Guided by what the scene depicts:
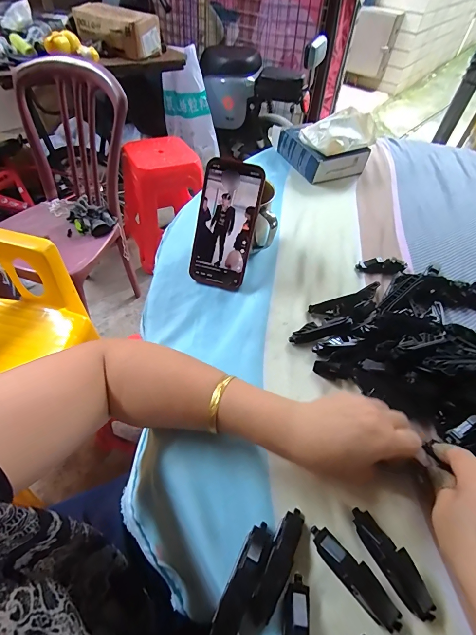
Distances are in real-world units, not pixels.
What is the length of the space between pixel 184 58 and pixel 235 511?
2048mm

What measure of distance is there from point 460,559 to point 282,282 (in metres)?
0.343

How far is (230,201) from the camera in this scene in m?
0.426

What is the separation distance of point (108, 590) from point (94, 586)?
2.8 centimetres

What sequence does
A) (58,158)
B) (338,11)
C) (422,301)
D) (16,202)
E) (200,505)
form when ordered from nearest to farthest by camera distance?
(200,505) < (422,301) < (16,202) < (58,158) < (338,11)

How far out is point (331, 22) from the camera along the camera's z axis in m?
2.140

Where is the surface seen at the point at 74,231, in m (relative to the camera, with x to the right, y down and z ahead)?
(-0.587, -0.309, 1.167)

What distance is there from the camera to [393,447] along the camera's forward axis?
0.856ft

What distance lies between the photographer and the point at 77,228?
45.93 inches

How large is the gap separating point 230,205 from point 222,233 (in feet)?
0.124

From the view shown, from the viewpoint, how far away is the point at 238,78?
2.036 m

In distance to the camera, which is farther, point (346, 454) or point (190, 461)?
point (190, 461)

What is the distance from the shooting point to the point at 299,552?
0.268 metres

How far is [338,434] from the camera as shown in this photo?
0.864 ft

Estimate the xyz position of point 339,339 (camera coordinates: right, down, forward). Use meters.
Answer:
(0.126, 0.027, 0.401)

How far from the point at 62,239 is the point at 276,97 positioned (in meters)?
1.698

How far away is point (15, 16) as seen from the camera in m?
1.389

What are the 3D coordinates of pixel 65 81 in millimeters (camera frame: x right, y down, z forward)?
(-564, -775, 1065)

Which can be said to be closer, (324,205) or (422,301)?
(422,301)

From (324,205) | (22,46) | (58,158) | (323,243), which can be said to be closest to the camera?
(323,243)

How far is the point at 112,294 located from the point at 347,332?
4.729 feet

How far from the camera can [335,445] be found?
26.1 centimetres

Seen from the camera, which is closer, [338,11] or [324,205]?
[324,205]
